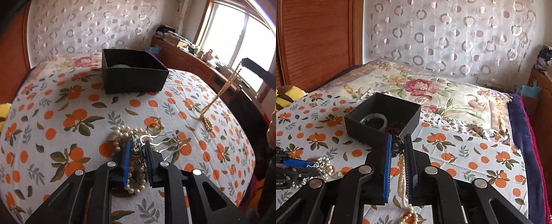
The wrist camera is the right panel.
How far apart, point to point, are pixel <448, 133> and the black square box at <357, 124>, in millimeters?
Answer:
Best guess: 213 mm.
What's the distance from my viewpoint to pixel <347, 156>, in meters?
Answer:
It's roughly 0.295 m from the lens.
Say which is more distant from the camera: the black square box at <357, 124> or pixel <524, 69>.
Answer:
Probably pixel <524, 69>.
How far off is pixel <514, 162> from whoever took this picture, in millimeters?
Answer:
Looks like 314 mm.
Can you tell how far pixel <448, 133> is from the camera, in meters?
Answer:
Roughly 0.384 m from the viewpoint.
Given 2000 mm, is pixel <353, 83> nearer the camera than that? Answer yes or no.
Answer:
yes
